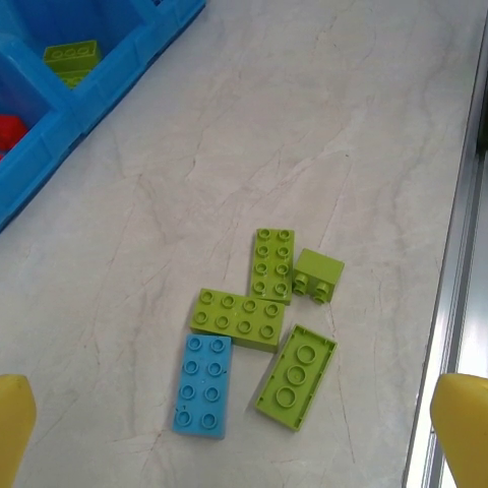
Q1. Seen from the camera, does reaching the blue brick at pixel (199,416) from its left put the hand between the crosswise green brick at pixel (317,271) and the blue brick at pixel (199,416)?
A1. No.

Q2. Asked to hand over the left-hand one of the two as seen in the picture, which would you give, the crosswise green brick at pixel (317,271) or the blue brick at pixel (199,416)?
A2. The blue brick.

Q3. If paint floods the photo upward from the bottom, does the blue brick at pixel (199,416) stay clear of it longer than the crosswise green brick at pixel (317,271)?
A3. No.

